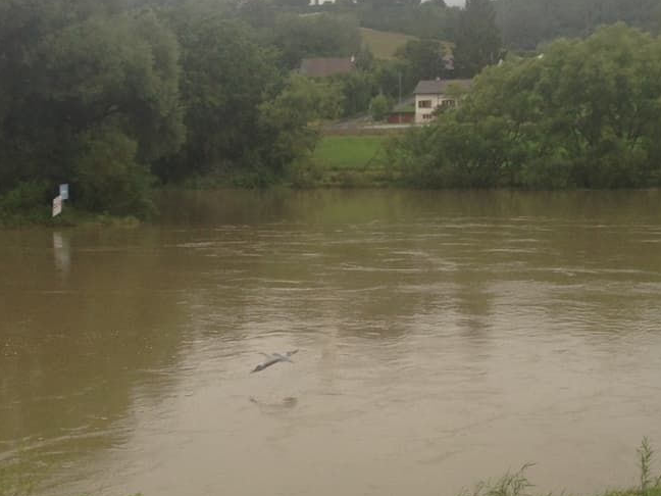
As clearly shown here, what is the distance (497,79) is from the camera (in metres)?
51.5

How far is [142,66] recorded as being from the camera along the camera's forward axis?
30.4 meters

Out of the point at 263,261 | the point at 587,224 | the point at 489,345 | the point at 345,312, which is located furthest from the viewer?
the point at 587,224

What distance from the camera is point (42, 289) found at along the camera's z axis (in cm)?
1812

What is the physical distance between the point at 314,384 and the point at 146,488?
3382mm

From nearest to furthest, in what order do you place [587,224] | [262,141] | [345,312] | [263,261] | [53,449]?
[53,449] < [345,312] < [263,261] < [587,224] < [262,141]

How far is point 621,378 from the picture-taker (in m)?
10.2

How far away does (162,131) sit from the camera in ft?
115

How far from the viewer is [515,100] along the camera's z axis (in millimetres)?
50297

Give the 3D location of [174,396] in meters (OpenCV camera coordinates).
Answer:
(-1.76, 1.69, 10.09)

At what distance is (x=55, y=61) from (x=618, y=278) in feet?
65.1

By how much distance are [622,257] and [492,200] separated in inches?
826

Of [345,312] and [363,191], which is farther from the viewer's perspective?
[363,191]

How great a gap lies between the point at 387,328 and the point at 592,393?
14.8 ft

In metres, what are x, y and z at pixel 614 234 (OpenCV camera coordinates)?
(8.56, -0.41, 26.02)

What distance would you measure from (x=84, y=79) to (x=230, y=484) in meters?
24.6

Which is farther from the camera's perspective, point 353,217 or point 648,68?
point 648,68

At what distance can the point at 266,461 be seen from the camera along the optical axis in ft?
25.8

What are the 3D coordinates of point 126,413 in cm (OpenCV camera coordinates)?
(-217, 177, 951)

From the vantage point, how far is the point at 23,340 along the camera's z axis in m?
13.5

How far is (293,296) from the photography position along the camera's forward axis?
1665 centimetres

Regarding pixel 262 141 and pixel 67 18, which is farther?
pixel 262 141

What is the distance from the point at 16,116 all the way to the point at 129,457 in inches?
1016
